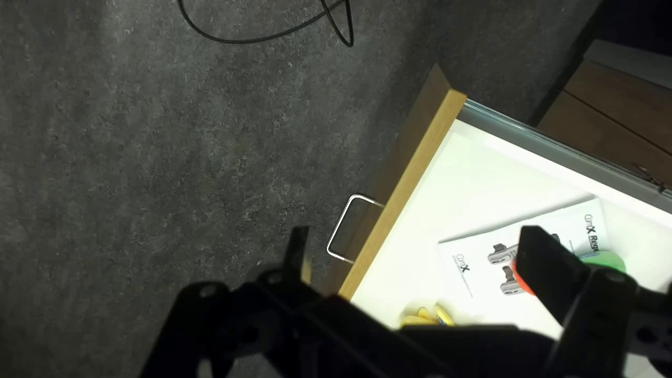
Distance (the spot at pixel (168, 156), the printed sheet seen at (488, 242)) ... 1.25 meters
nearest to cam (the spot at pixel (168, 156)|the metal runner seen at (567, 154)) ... The metal runner seen at (567, 154)
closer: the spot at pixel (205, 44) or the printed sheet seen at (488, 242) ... The printed sheet seen at (488, 242)
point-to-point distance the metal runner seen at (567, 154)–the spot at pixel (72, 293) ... 2.24 meters
